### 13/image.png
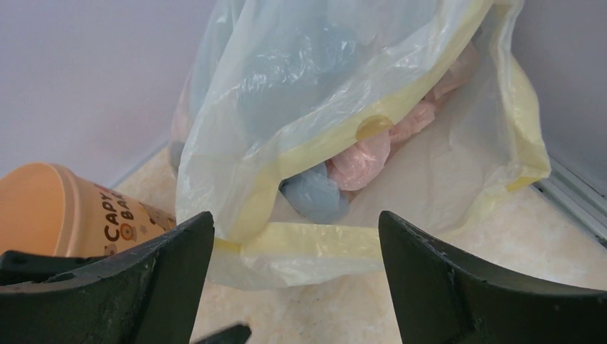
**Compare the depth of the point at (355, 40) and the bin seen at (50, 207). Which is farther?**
bin seen at (50, 207)

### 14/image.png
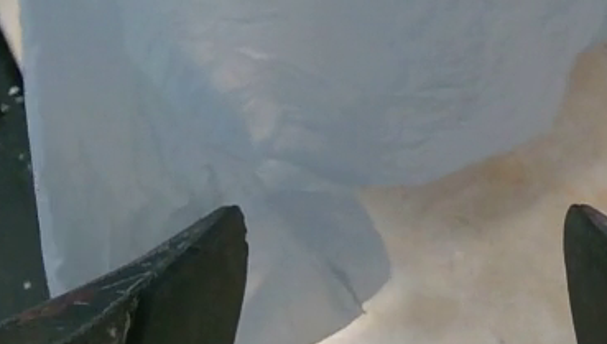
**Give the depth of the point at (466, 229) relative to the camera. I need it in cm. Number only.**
31.2

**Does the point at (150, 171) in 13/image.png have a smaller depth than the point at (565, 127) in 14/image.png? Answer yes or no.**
no

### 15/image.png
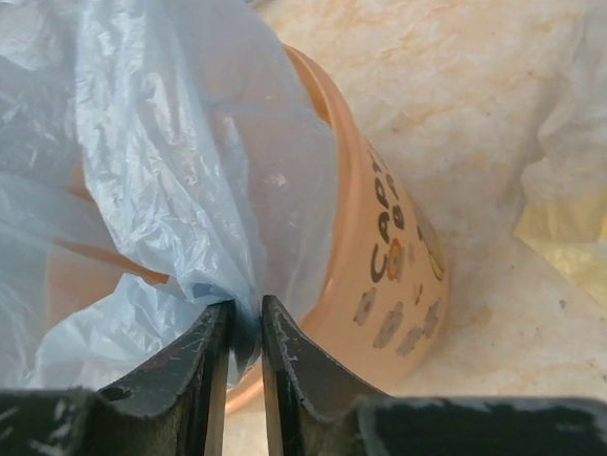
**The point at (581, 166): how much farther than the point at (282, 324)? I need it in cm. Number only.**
10.0

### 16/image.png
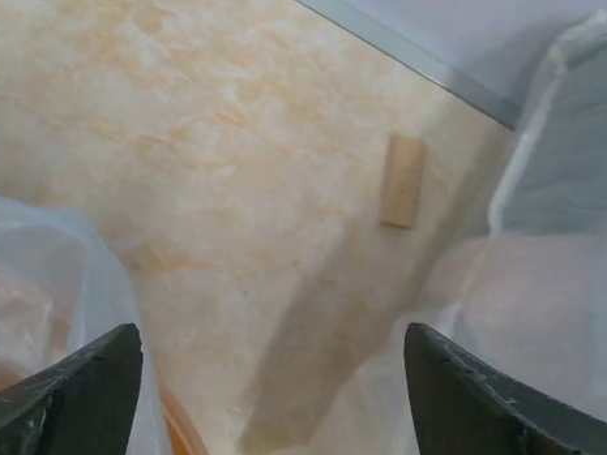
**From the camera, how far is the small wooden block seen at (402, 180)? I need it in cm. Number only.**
48.0

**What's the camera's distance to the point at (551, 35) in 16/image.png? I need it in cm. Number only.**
45.5

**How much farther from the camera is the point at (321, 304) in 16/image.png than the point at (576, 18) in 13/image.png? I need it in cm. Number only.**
18.4

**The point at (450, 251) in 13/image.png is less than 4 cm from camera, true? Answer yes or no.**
no

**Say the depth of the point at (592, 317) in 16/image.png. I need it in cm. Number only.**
27.9

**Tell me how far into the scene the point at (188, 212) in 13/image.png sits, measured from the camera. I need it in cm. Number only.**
23.6

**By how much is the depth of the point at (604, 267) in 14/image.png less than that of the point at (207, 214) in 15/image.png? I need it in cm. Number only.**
2.5

